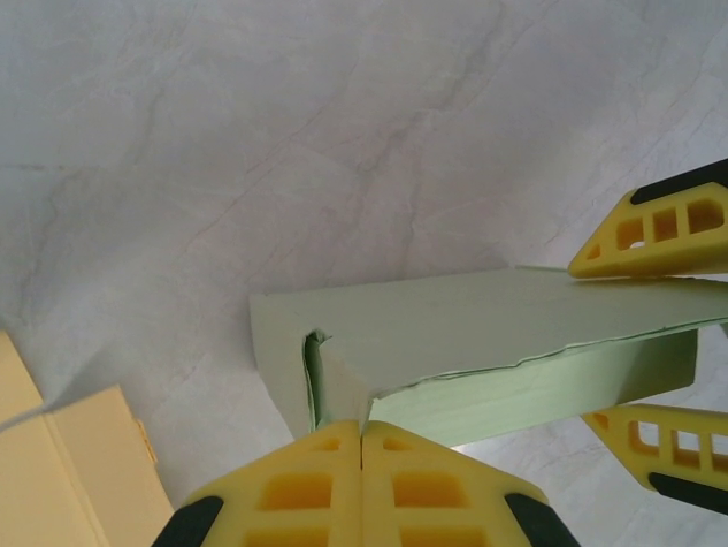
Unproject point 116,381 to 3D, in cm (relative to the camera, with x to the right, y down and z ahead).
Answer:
(-11.1, 4.8, 19.9)

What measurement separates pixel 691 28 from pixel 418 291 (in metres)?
0.325

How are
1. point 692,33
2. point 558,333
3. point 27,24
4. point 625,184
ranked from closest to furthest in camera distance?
1. point 558,333
2. point 27,24
3. point 625,184
4. point 692,33

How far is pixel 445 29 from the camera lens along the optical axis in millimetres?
272

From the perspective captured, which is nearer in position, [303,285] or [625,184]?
[303,285]

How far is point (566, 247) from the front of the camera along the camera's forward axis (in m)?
0.283

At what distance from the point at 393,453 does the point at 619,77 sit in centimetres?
33.6

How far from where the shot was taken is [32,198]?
0.196 m

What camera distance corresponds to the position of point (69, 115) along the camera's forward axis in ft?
0.670

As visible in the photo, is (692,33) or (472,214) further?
(692,33)

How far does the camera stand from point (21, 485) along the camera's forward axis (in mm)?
183

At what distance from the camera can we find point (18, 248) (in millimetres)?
193

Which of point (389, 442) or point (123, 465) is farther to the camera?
point (123, 465)

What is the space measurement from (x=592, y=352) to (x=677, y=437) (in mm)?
38

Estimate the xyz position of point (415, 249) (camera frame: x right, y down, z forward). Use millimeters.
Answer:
(29, -13, 251)

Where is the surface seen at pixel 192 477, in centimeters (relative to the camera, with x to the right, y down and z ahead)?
(-7.9, 9.4, 20.5)

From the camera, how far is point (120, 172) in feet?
0.684

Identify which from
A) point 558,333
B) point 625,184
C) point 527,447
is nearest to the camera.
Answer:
point 558,333

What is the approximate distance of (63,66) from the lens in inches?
8.09

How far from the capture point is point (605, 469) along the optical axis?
276 millimetres

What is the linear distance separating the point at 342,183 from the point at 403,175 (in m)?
0.036

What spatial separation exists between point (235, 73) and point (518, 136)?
0.170 m
